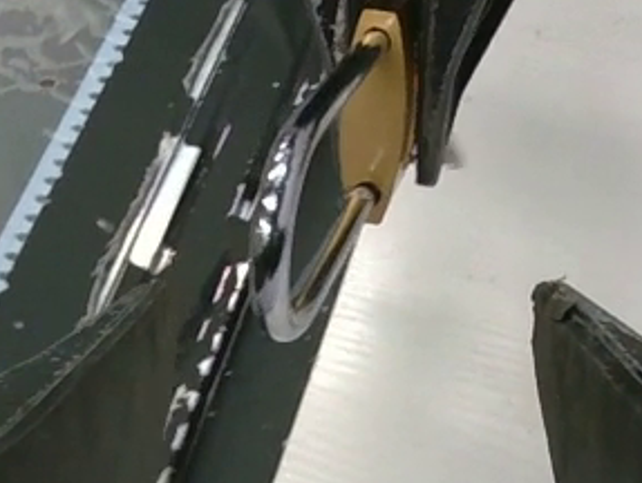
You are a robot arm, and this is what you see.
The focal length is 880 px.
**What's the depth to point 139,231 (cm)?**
43.9 cm

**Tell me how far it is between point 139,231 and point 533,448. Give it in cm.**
21.4 cm

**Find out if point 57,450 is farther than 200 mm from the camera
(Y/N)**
N

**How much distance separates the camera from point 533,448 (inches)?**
15.1 in

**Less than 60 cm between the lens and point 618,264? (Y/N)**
Y

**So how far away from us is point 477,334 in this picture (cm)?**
40.7 cm

